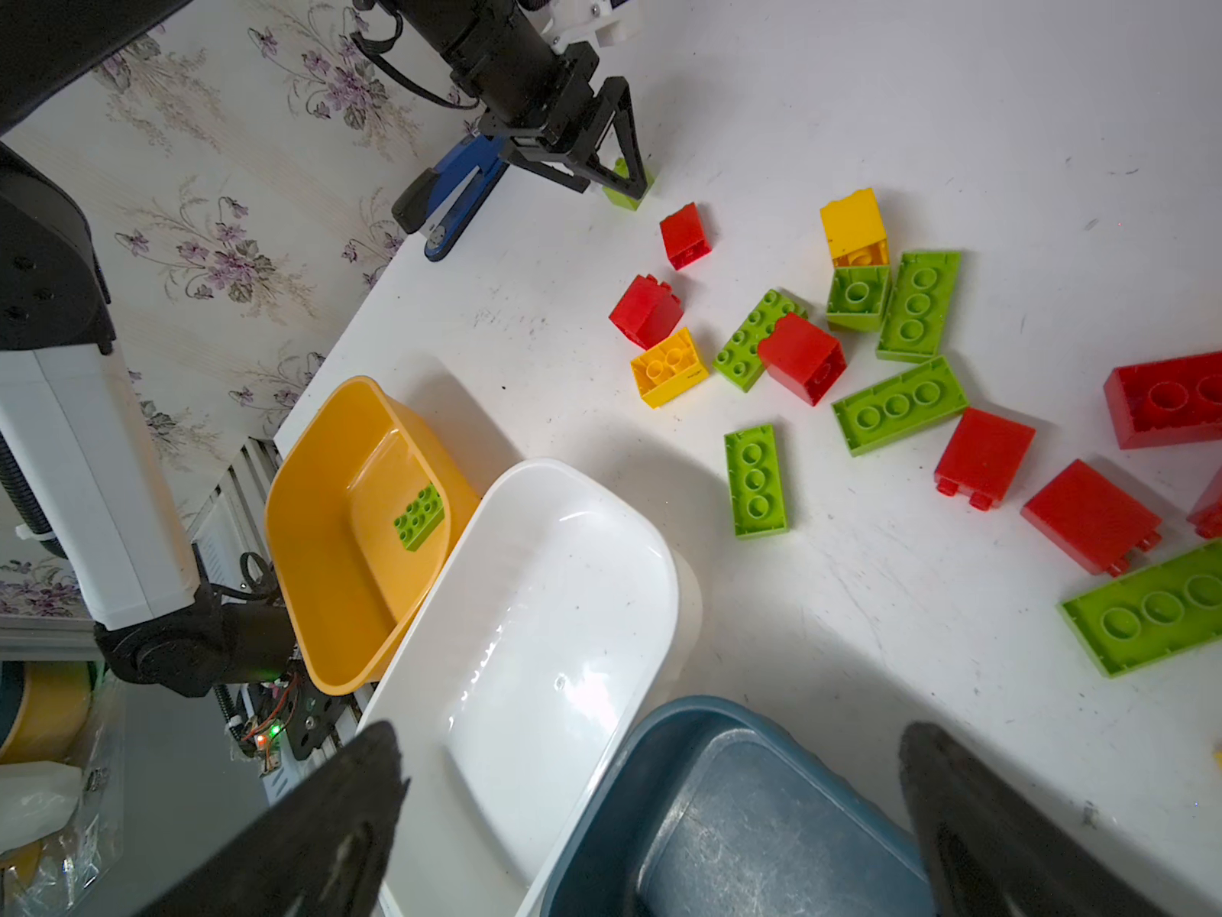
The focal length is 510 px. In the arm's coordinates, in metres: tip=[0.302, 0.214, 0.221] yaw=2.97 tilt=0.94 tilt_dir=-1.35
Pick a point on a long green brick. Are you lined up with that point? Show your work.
Long green brick: at (1189, 600)
Spot straight below the gripper: (830, 697)
Gap right in the image ≈ 0.148 m
Gap up in the image ≈ 0.035 m
Image right, in the arm's axes = (cos(yaw), sin(yaw)) = (cos(2.97), sin(2.97)) = (-0.985, 0.171)
Image up, in the arm's axes = (-sin(yaw), cos(yaw)) = (-0.171, -0.985)
Move = gap right × image right + gap up × image up = 0.148 × (-0.985, 0.171) + 0.035 × (-0.171, -0.985) = (-0.152, -0.009) m
Target = tip + move = (0.302, 0.214) + (-0.152, -0.009) = (0.150, 0.205) m
Length of the move = √((-0.152)² + (-0.009)²) = 0.152 m
Lined up (within 0.02 m)? 0.152 ≥ 0.02, so no
